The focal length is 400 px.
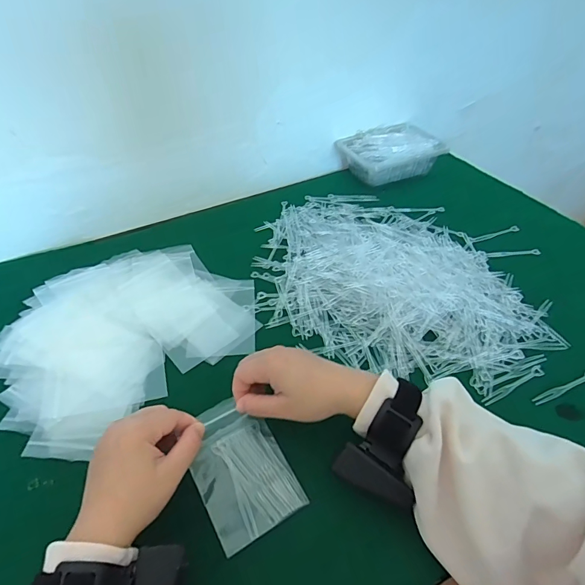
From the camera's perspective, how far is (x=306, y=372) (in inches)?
13.93

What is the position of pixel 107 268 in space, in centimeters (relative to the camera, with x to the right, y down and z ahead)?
(-25.3, -3.3, 54.4)

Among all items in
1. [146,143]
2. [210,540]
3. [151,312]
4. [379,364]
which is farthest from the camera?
[146,143]

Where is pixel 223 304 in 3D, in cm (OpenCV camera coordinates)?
(-9.1, 1.6, 52.5)

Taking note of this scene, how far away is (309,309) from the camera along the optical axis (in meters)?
0.512

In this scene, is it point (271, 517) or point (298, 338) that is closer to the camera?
point (271, 517)

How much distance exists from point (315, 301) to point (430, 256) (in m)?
0.172

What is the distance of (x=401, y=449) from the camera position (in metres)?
0.342

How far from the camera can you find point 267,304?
0.528 meters

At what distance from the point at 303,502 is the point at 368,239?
0.348 metres

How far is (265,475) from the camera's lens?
1.192ft

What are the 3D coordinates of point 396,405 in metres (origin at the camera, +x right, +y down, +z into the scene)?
(0.088, 0.096, 0.336)

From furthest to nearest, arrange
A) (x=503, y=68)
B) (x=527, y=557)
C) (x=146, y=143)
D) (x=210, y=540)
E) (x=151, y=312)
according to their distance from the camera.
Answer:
1. (x=503, y=68)
2. (x=146, y=143)
3. (x=151, y=312)
4. (x=210, y=540)
5. (x=527, y=557)

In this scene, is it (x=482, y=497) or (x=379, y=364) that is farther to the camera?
(x=379, y=364)

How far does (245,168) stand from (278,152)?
0.224ft

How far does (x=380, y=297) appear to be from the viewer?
0.496m

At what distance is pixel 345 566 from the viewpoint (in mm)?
340

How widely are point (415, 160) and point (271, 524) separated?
611 millimetres

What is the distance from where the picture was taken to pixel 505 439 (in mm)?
318

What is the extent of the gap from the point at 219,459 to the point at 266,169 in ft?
1.693

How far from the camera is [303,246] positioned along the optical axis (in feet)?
1.934

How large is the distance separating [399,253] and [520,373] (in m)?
0.206

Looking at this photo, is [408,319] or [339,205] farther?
[339,205]
